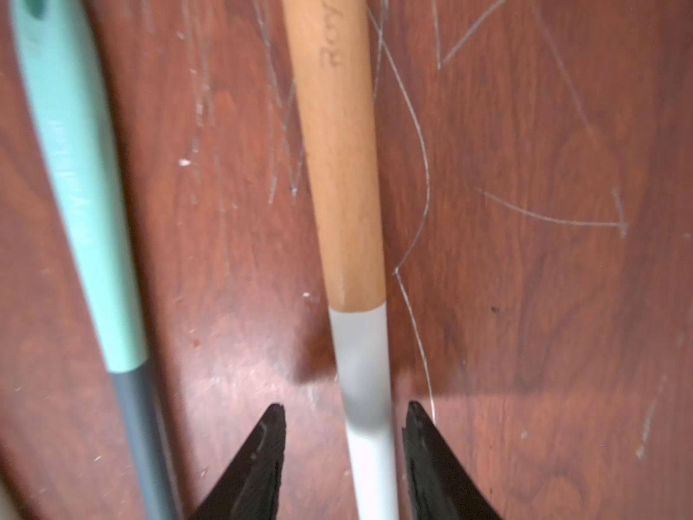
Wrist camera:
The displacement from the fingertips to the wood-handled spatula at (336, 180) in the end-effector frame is three millimetres to the left, seventy-one millimetres up and twelve millimetres forward.
